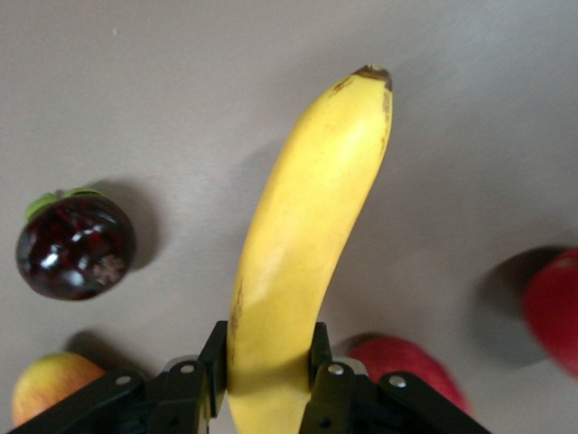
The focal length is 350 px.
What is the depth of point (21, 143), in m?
0.219
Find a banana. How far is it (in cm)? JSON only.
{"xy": [323, 174], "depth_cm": 11.3}
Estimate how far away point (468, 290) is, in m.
0.230
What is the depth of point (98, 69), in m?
0.208
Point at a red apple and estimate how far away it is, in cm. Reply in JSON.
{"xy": [551, 294], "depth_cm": 18.6}
